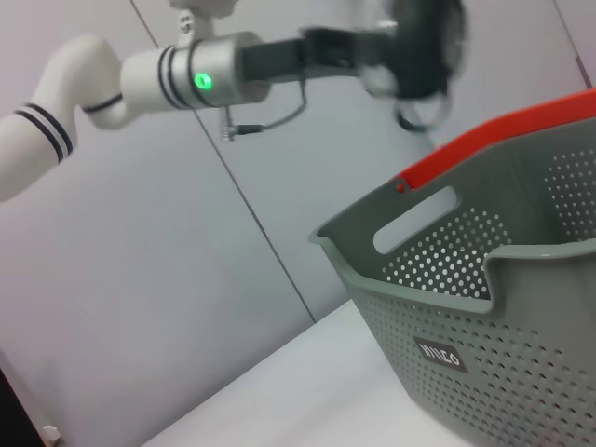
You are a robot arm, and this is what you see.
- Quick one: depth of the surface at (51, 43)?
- The surface at (51, 43) sits about 79.0 cm away.
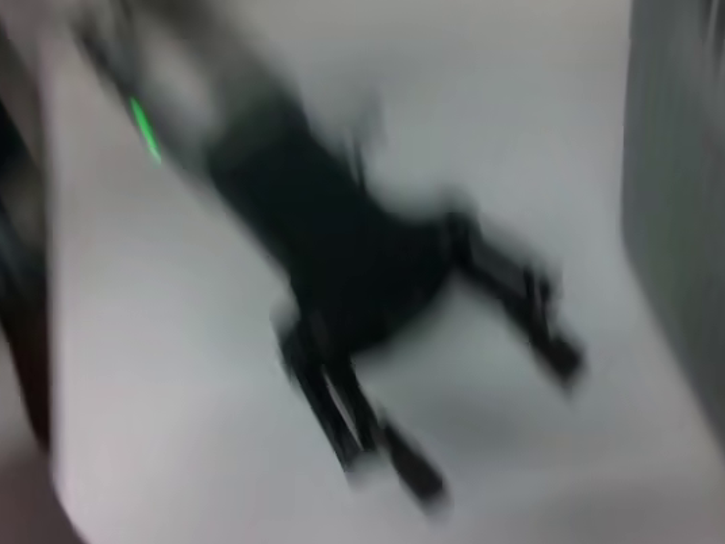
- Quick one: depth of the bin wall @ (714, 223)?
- The bin wall @ (714, 223) sits about 30.4 cm away.
